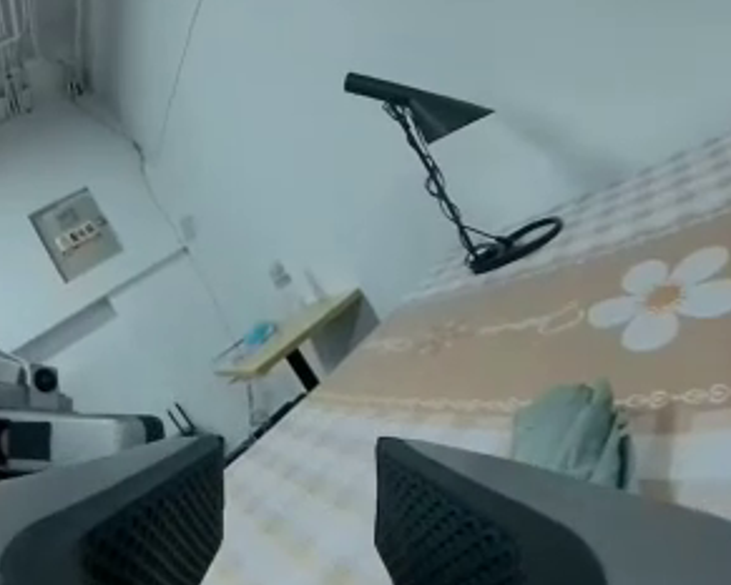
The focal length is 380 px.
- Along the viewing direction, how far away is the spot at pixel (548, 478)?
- 8.4 cm
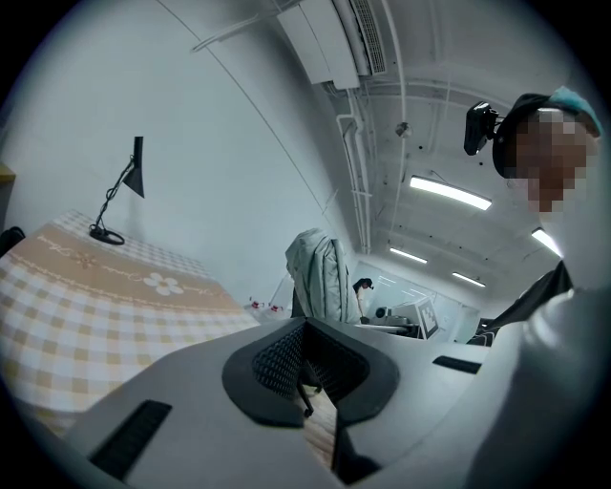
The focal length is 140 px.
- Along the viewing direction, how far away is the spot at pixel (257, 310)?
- 147.1 cm
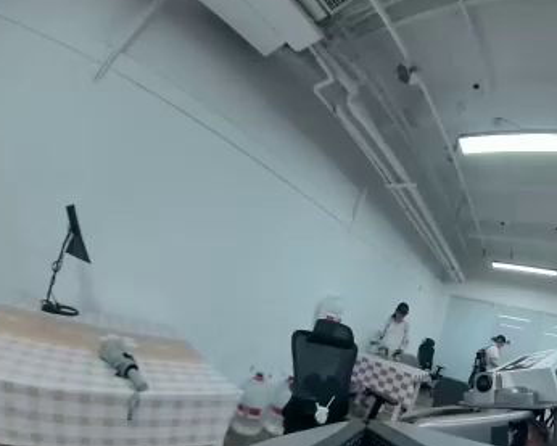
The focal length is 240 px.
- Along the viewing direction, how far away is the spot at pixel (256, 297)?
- 205.6 cm
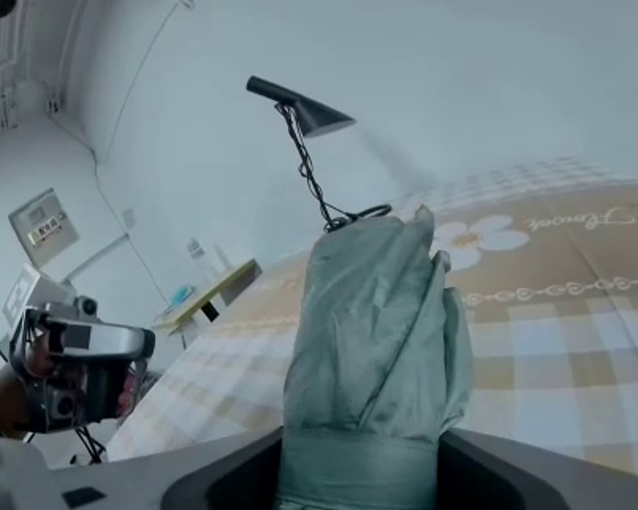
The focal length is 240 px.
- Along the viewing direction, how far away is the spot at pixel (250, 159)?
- 118.1 cm
